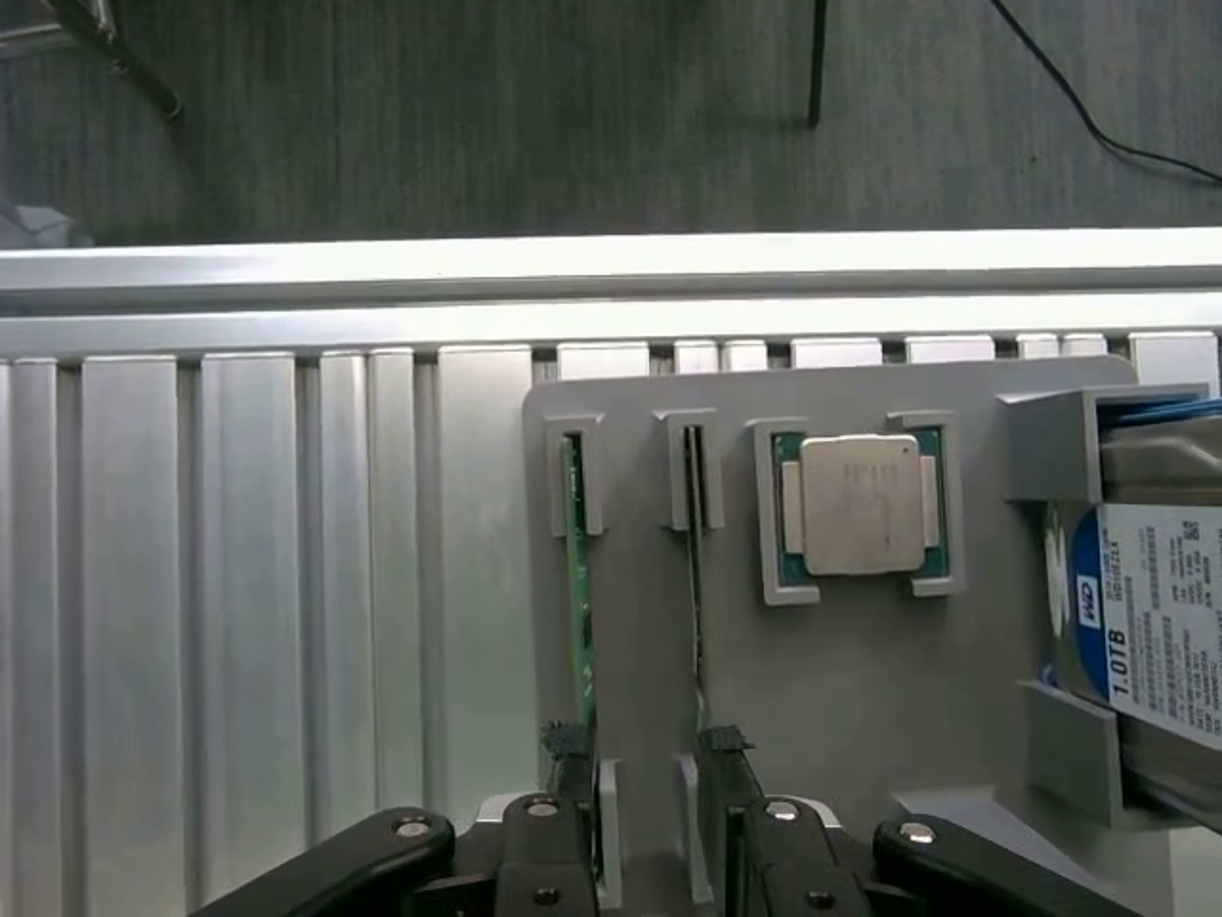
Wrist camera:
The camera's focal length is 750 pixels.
Prompt: Give the square silver chip's coordinates in the camera frame, in cm, with axes x right, y up, z backward.
Response: (7.9, -1.2, -23.3)

